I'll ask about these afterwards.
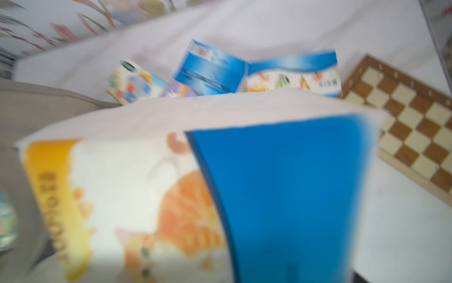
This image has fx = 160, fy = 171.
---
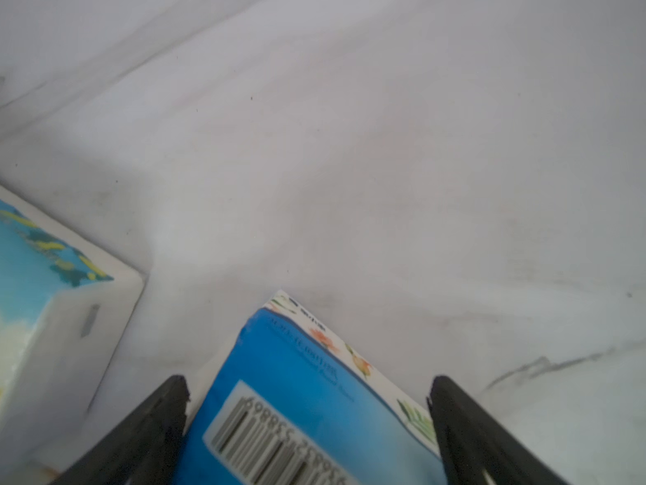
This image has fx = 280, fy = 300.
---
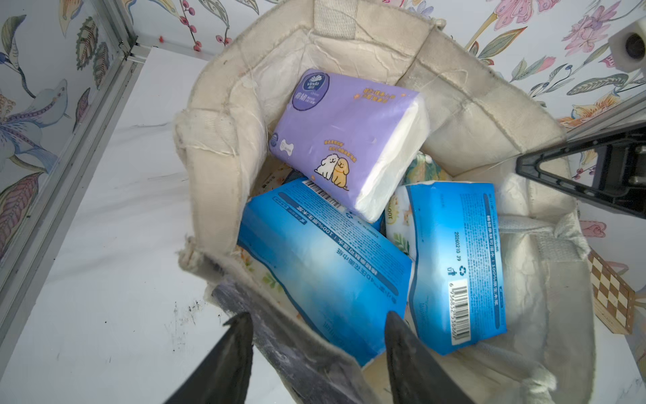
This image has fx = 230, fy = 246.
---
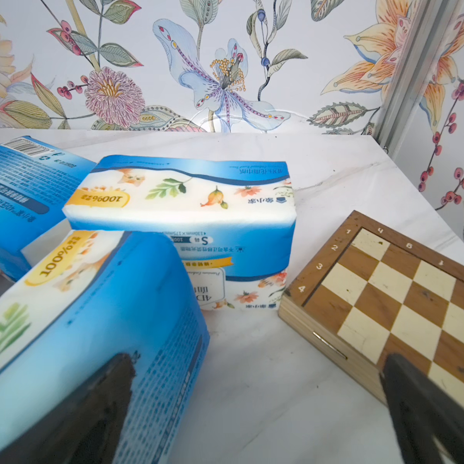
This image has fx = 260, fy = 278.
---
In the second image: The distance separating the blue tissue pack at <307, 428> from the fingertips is 0.6 in.
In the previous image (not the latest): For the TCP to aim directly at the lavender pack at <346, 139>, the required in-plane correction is 0.8 in to the right and 1.8 in up.
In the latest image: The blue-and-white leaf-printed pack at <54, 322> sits 3.3 in from the camera.
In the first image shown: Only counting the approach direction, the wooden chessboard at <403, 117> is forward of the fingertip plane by 6.9 in.
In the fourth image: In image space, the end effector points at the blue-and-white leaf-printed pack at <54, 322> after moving up.
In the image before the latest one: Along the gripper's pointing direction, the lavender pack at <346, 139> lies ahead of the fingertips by 4.5 in.
